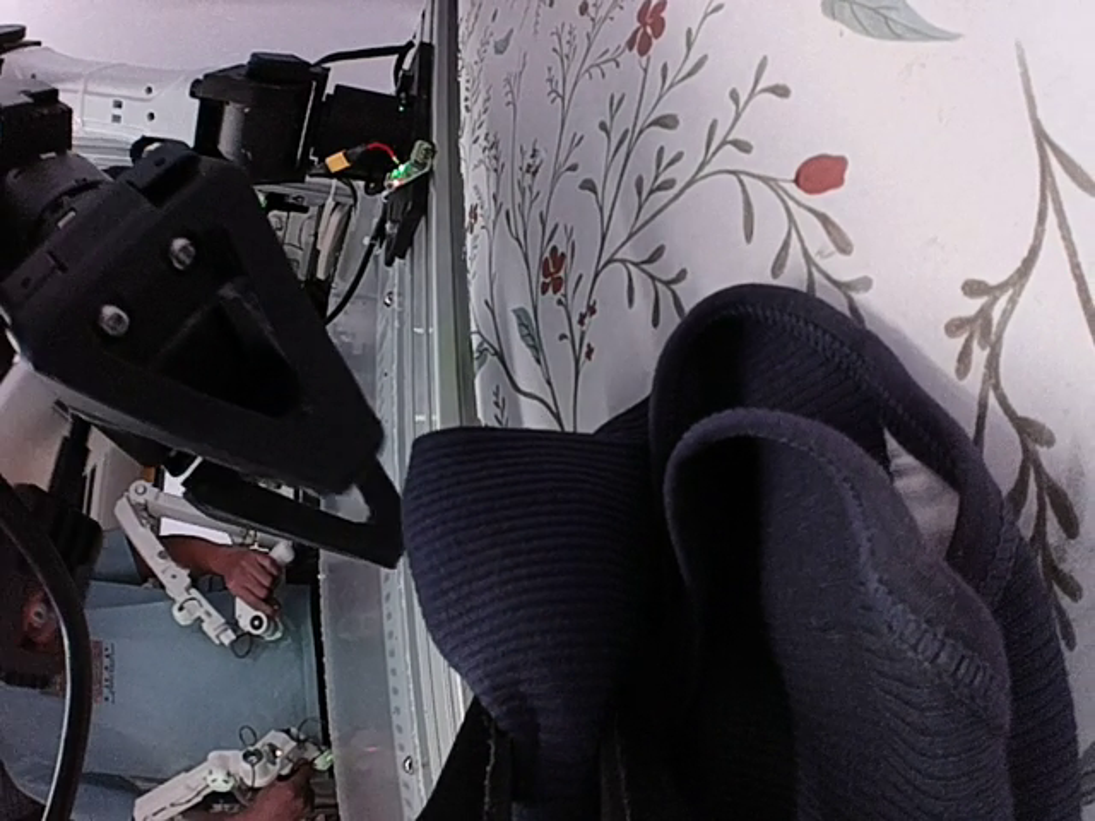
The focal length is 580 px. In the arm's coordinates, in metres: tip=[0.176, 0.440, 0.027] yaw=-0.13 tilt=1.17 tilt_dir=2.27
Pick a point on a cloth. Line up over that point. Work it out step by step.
Cloth: at (693, 606)
Going straight down, the gripper lands at: (673, 680)
Gap right in the image ≈ 0.022 m
Gap up in the image ≈ 0.019 m
Image right, in the arm's axes = (cos(yaw), sin(yaw)) = (cos(-0.13), sin(-0.13)) = (0.992, -0.130)
Image up, in the arm's axes = (-sin(yaw), cos(yaw)) = (0.130, 0.992)
Move = gap right × image right + gap up × image up = 0.022 × (0.992, -0.130) + 0.019 × (0.130, 0.992) = (0.024, 0.016) m
New position = tip + move = (0.176, 0.440) + (0.024, 0.016) = (0.200, 0.456) m
Length of the move = √(0.024² + 0.016²) = 0.029 m
Already lined up (within 0.02 m)? 0.029 ≥ 0.02, so no
